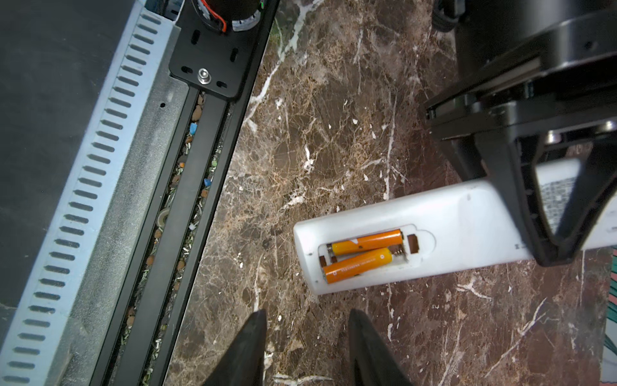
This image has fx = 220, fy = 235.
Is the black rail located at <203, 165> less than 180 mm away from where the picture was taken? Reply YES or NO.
NO.

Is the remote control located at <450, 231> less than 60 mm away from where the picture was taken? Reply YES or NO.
NO.

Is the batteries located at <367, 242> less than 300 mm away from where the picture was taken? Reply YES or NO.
YES.

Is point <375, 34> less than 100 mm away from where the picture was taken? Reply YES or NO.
NO.

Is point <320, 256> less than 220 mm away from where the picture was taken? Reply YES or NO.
YES.

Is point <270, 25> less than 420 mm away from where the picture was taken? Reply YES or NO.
YES.

